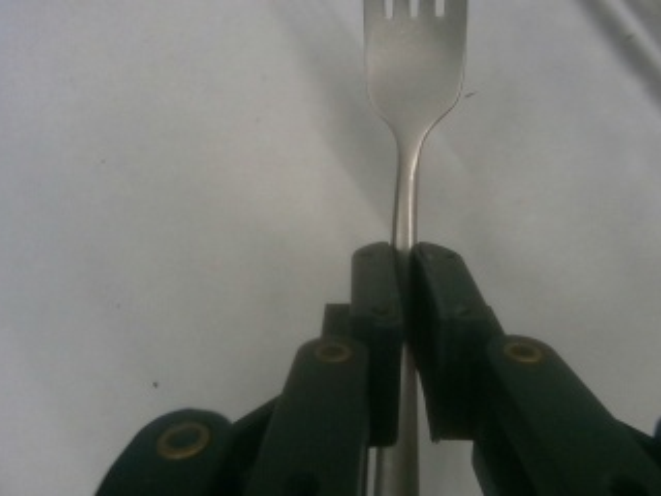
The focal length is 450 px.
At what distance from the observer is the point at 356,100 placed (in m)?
0.146

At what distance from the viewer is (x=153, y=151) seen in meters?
0.152

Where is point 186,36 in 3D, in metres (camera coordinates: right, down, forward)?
(-0.048, -0.072, 0.156)

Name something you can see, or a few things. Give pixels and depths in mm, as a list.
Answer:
- silver metal fork (412,63): 90 mm

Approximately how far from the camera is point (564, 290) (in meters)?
0.132

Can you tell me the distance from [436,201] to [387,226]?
0.017 metres

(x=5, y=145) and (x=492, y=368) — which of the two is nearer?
(x=492, y=368)

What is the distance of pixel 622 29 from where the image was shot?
13.8 centimetres

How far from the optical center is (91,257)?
151 mm

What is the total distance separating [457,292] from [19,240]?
147 mm

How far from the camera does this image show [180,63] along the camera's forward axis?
0.508 feet

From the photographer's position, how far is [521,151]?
138mm

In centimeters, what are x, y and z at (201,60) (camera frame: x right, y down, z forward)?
(-4.3, -6.3, 15.4)

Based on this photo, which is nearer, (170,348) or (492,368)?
(492,368)

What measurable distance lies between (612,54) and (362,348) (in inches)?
5.30

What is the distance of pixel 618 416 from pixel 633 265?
0.045 metres

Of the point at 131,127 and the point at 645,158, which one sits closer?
the point at 645,158

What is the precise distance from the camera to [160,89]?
155 mm
